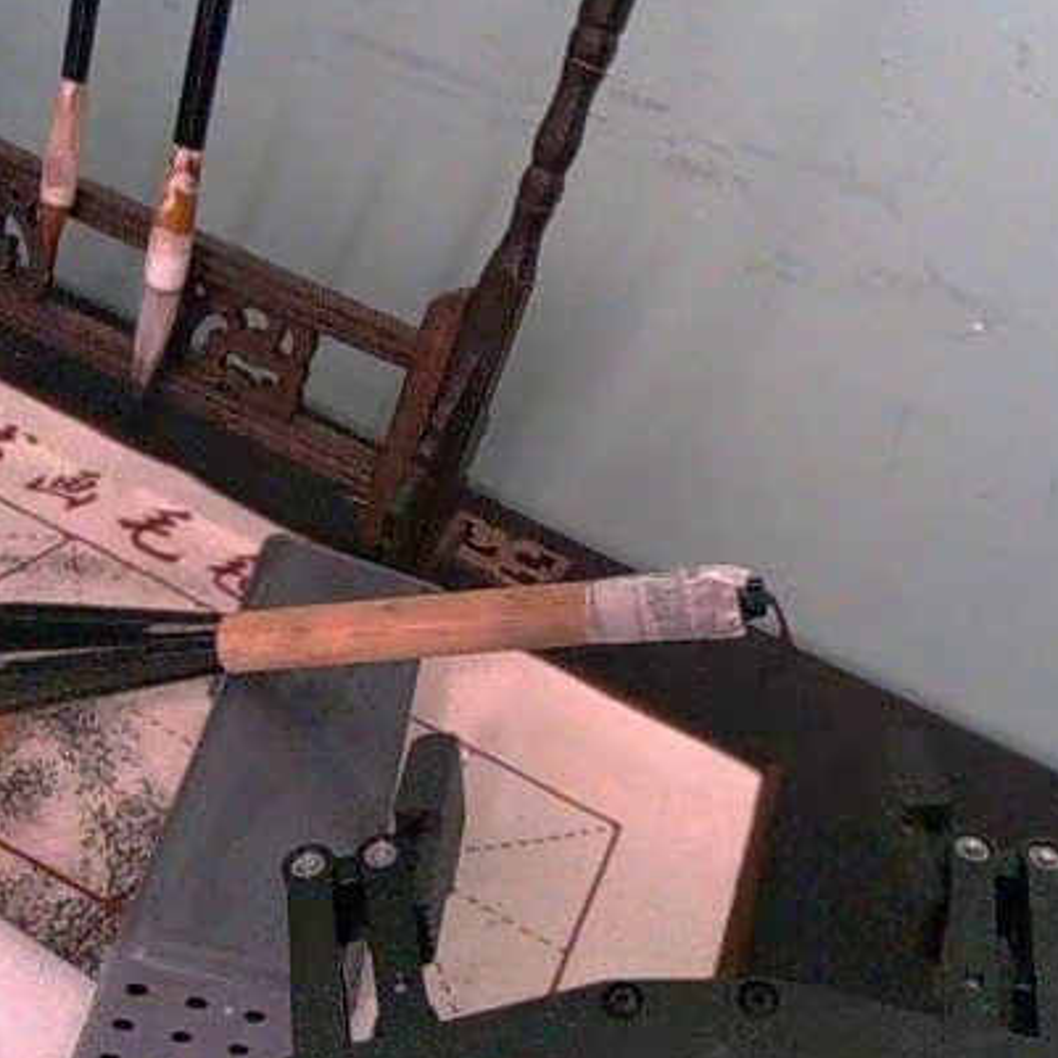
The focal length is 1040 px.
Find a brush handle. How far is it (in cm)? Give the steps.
Location: (700, 600)
Endpoints: (216, 638), (740, 601)
Apparent size = √((740 − 216)² + (638 − 601)²) = 525 px
Real size ≈ 11.1 cm
Distance = focal length × real size / apparent size = 1040 × 11.1 / 525 = 22.0 cm
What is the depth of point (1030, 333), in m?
0.381
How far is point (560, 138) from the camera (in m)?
0.283
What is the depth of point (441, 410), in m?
0.305
